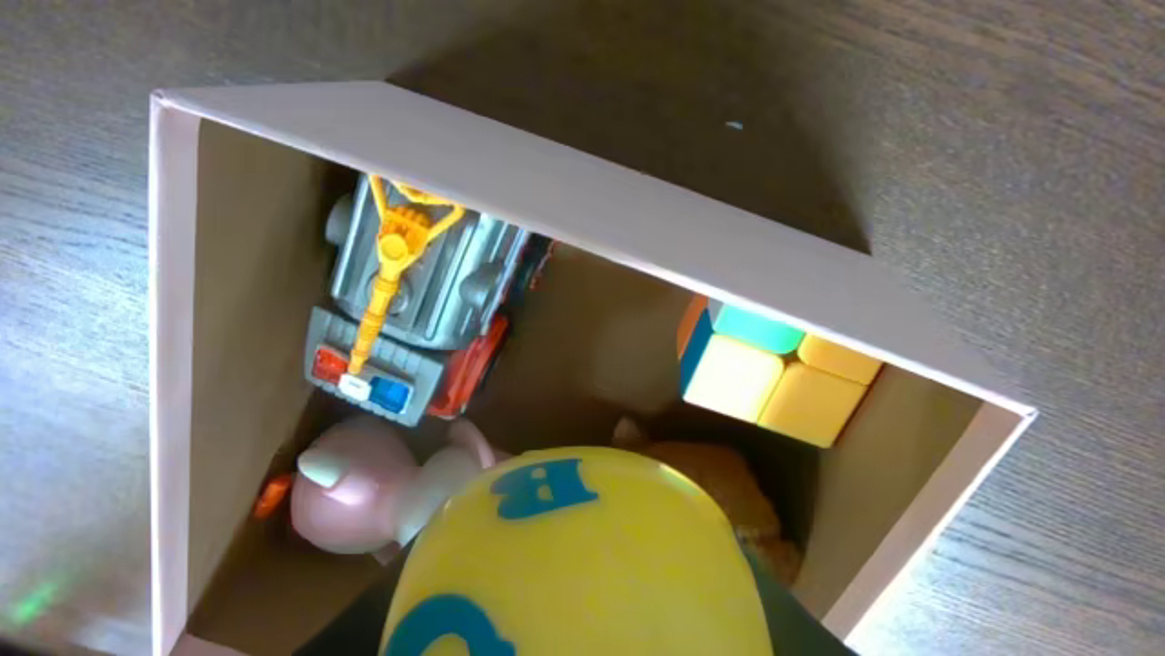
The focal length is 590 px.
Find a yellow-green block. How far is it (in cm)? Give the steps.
Position in the image: (814, 399)
Edge pixels: (774, 392), (848, 418)
Size in the image = sqrt((848 - 774)^2 + (418 - 392)^2) = 78 px
True size: about 2.4 cm
Distance = focal length * true size / size in the image = 590 * 2.4 / 78 = 18.2 cm
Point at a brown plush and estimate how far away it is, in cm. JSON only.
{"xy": [710, 463], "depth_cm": 19.4}
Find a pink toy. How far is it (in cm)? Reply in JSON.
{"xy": [366, 498], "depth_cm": 21.8}
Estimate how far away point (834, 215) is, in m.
0.207
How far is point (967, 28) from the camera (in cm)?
18.0
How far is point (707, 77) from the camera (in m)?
0.195
